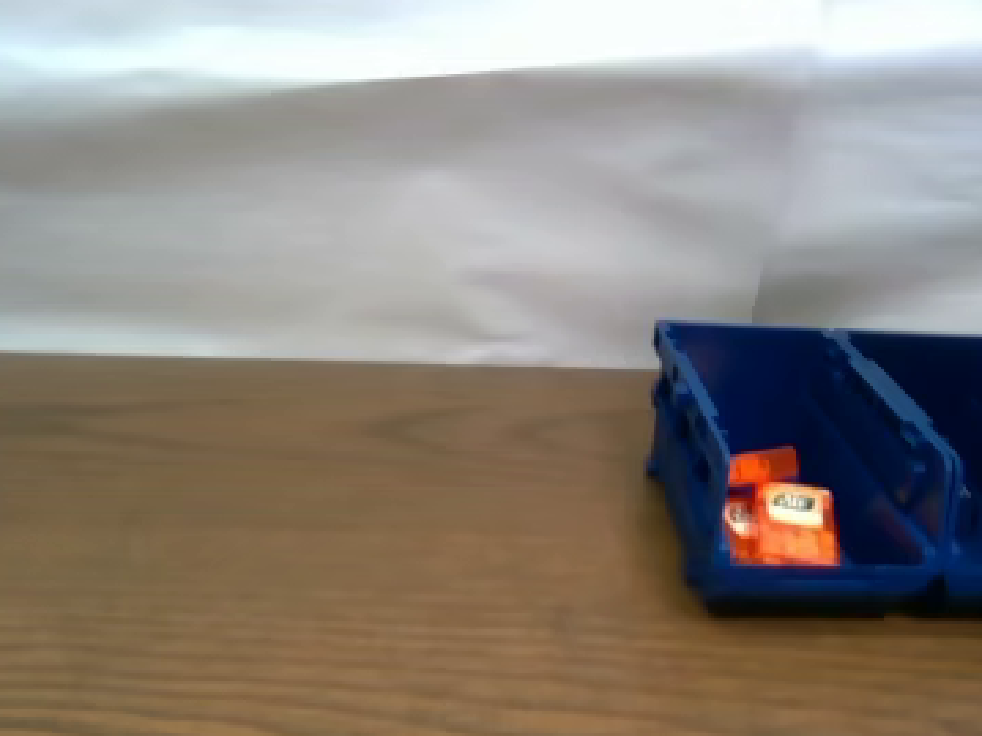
> How far is the orange box located at <797, 518> from me, looking through this camera? A rough figure will do. Don't use digits.
sixteen inches
> check: width of the orange box located at <797, 518> < 2 inches?
yes
